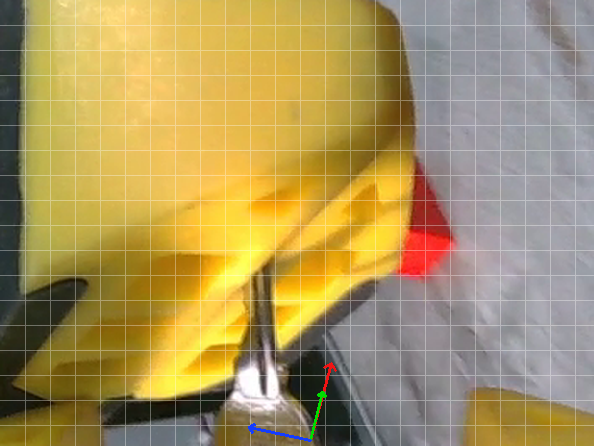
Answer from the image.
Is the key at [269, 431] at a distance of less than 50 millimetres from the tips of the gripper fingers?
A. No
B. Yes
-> B. Yes
